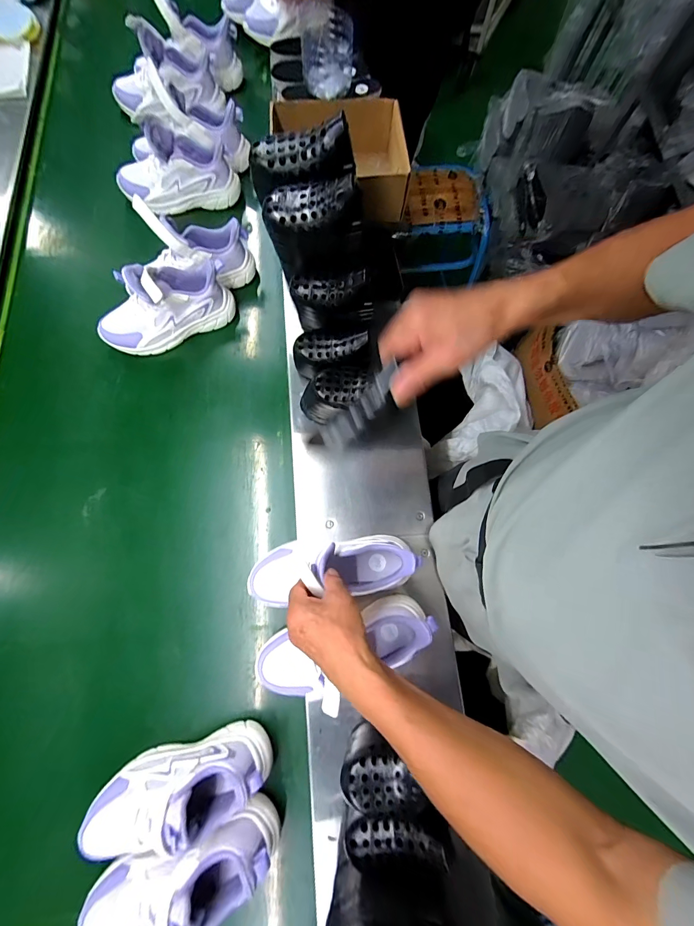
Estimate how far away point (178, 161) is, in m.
0.680
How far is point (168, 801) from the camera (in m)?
0.413
